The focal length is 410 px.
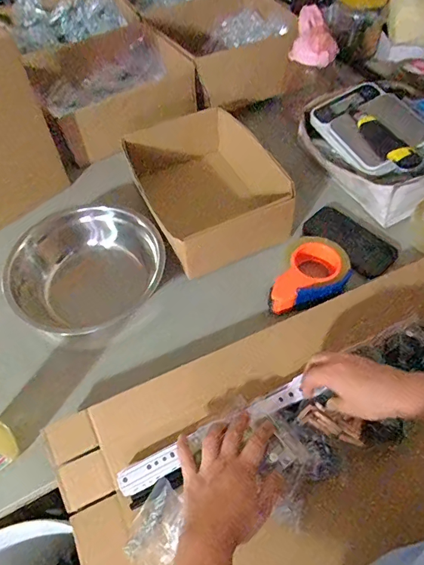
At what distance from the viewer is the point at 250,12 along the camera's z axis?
112.8cm

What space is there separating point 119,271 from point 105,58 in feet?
2.091

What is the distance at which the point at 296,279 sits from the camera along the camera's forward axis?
25.52 inches

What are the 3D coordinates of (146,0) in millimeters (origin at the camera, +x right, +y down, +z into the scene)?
(-203, -877, 1274)

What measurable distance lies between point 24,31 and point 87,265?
77.6cm

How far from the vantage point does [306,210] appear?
82.2cm

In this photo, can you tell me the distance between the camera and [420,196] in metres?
0.705

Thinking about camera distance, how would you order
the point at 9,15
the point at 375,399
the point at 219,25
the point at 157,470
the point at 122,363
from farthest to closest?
the point at 219,25 → the point at 9,15 → the point at 122,363 → the point at 157,470 → the point at 375,399

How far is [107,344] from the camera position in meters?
0.697

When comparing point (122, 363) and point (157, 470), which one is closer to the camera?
point (157, 470)

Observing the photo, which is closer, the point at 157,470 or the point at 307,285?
the point at 157,470

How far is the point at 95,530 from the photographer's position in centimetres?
50.3

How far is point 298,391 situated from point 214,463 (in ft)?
0.497

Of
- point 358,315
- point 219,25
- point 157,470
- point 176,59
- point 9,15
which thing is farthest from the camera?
point 219,25

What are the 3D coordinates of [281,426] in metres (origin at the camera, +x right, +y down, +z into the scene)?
(0.089, 0.184, 0.525)

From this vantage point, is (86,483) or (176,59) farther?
(176,59)

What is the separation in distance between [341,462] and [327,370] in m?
0.127

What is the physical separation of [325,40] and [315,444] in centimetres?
77.9

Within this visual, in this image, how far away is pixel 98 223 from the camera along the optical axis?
2.344 feet

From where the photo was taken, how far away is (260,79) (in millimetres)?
1072

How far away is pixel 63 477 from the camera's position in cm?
51.9

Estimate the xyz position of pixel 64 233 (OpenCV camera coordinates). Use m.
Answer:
(-0.248, -0.083, 0.687)
